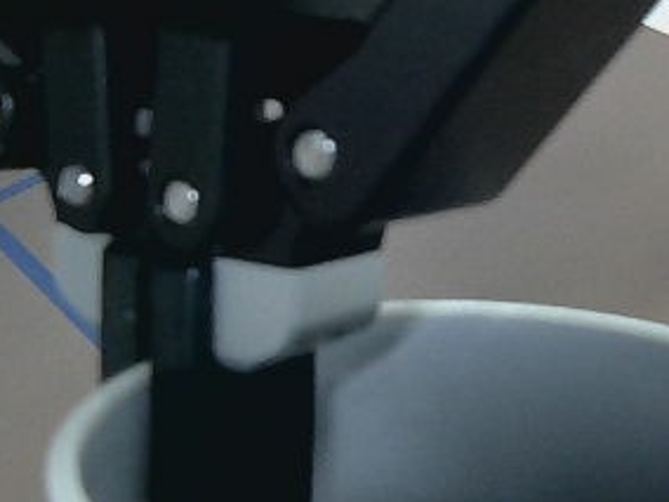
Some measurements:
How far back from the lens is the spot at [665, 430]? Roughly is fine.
6 in
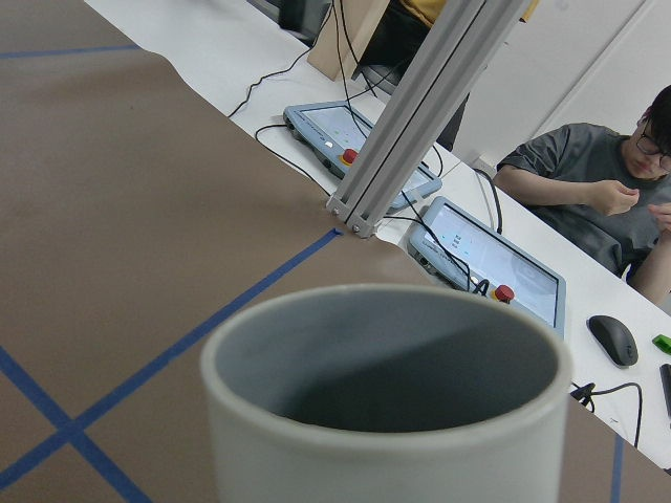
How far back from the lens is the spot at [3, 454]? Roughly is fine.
11 in
